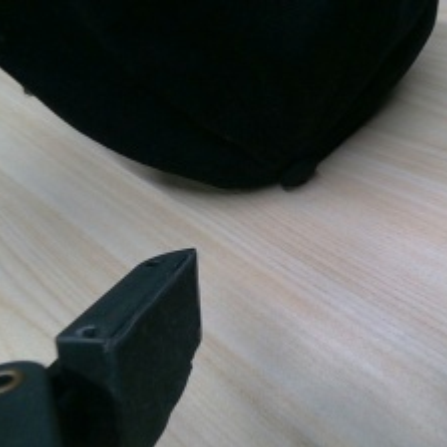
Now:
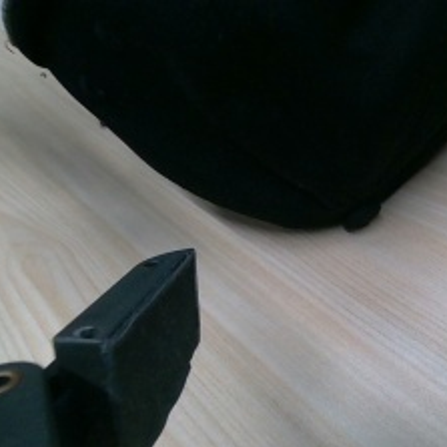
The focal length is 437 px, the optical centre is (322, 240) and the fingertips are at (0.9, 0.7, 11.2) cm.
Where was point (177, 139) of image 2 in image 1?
[94, 92]
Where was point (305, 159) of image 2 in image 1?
[232, 111]
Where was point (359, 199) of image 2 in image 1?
[293, 155]
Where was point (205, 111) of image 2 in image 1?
[120, 59]
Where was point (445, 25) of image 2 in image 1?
out of view
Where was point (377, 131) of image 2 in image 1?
[306, 81]
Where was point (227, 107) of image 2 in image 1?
[143, 53]
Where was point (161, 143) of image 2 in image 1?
[77, 98]
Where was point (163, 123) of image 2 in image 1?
[76, 74]
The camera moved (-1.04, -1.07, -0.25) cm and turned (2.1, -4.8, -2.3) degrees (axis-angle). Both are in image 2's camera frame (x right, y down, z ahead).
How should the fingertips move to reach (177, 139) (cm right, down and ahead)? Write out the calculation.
In image 1: (94, 92)
Lens distortion: small
Corrected for the turn = (94, 92) rotated by (-2.1, 4.8, 2.3) degrees = (146, 107)
Disparity in y = 107 - 139 = -32 px
Pixels from centre = 107 - 240 = -133 px
Depth = (focal length * move down - pixels from centre * move ahead) / disparity = (437 * (-1.07) - (-133) * (-0.25)) / (-32) = (-467.59 - 33.25) / (-32) = -500.84 / (-32) = 15.7 cm
Right of the camera = (x - centre x) * depth / focal length = (177 - 322) * 15.7 / 437 = -5.2 cm
Down from the camera = (y - centre y) * depth / focal length = (139 - 240) * 15.7 / 437 = -3.6 cm
From the fingertips = (right, down, depth) - fingertips = (-5.2, -3.6, 15.7) - (0.9, 0.7, 11.2) = (-6.1, -4.3, 4.5) cm
Is that point where the fingertips would close? no
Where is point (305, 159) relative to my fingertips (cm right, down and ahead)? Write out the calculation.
In image 1: (232, 111)
Lens distortion: small
Corrected for the turn = (232, 111) rotated by (-2.1, 4.8, 2.3) degrees = (275, 127)
Disparity in y = 127 - 159 = -32 px
Pixels from centre = 127 - 240 = -113 px
Depth = (focal length * move down - pixels from centre * move ahead) / disparity = (437 * (-1.07) - (-113) * (-0.25)) / (-32) = (-467.59 - 28.25) / (-32) = -495.84 / (-32) = 15.5 cm
Right of the camera = (x - centre x) * depth / focal length = (305 - 322) * 15.5 / 437 = -0.6 cm
Down from the camera = (y - centre y) * depth / focal length = (159 - 240) * 15.5 / 437 = -2.9 cm
From the fingertips = (right, down, depth) - fingertips = (-0.6, -2.9, 15.5) - (0.9, 0.7, 11.2) = (-1.5, -3.6, 4.3) cm
Is that point where the fingertips would close? no
